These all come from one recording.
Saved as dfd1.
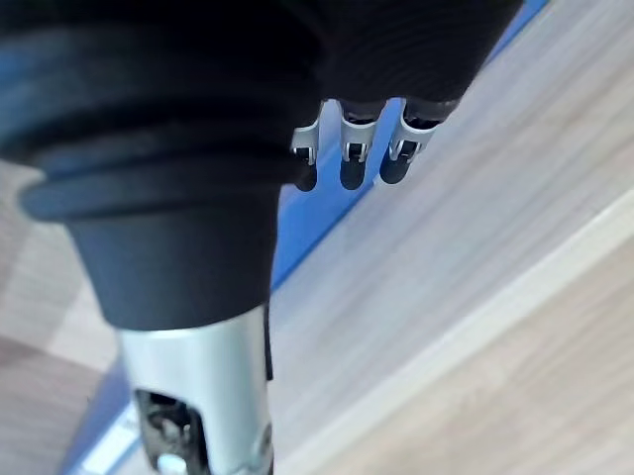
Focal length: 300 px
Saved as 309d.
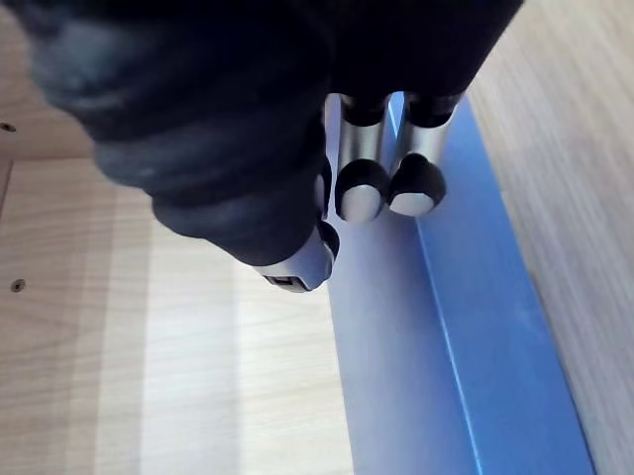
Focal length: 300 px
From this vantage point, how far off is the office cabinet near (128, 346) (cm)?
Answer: I'd estimate 29.5 centimeters.
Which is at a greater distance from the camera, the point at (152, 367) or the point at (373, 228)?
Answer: That's the point at (152, 367).
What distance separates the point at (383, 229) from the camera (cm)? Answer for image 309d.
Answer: The camera is 14.7 centimeters from the point at (383, 229).
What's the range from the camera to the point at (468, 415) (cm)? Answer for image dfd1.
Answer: Roughly 16.4 centimeters from the viewpoint.
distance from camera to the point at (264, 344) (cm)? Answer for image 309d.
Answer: 30.3 centimeters.
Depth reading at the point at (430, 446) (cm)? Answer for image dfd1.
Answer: Depth: 17.5 centimeters.
